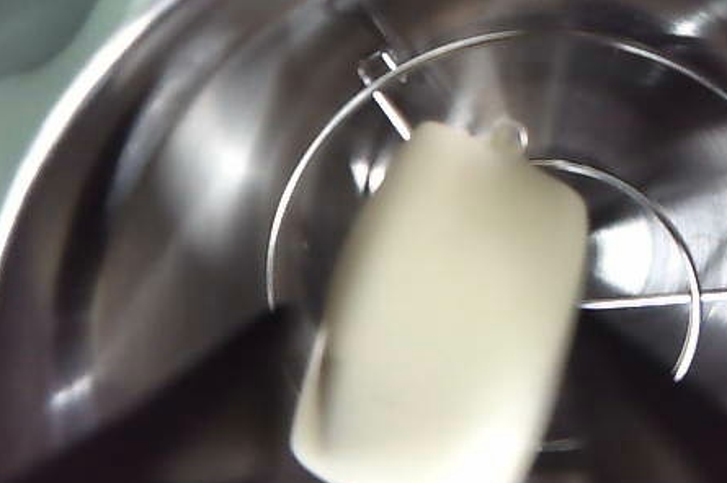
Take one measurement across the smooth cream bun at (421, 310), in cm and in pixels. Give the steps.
Actual span: about 3.5 cm
Edges: (330, 282), (568, 355)
Span in pixels = sqrt((568 - 330)^2 + (355 - 282)^2) = 249 px
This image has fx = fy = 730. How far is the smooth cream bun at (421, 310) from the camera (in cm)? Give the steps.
Distance from the camera = focal length * actual span / span in pixels = 730 * 3.5 / 249 = 10.3 cm
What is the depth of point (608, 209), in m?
0.146
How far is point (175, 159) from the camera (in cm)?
11.0
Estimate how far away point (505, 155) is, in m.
0.110
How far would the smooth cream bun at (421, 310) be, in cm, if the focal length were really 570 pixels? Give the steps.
Distance from the camera = focal length * actual span / span in pixels = 570 * 3.5 / 249 = 8.0 cm
